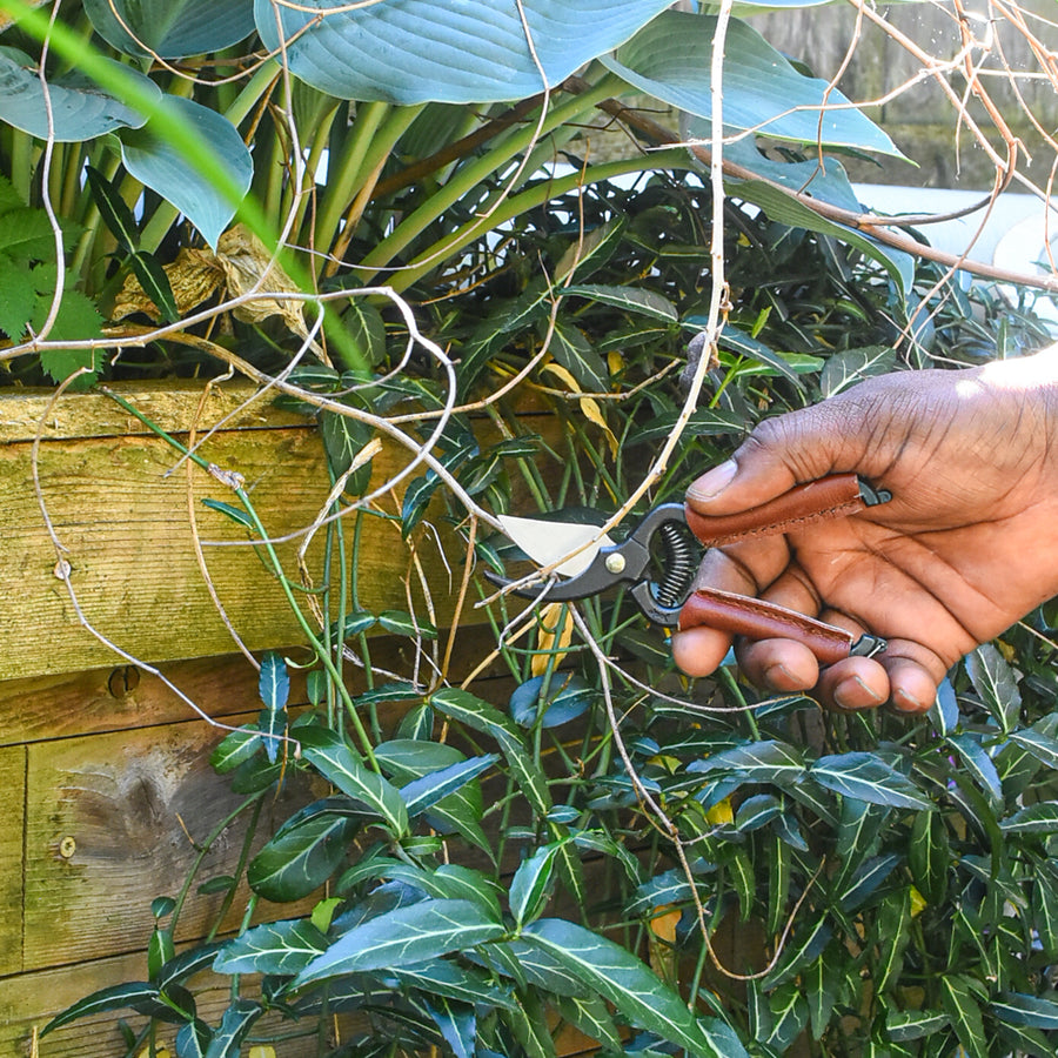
- How wide is the pruning shears from the gripper's point of view? In cm, please. Number only.
= 5
- How far is the glossy dark green leaf seen at 404,938 from me, looking through this camera? In cm, please. Number only.
= 61
- Could you tell me how long the pruning shears is in the real world? In cm, please. Number only.
= 19
- Before I go further, how long is the metal spring? In cm, please. Number only.
= 4
- From the camera, how far is the large broad leaf seen at 743,84? In cm, please. Number only.
= 77
- Range to the pruning shears? In cm, please. Number only.
= 79
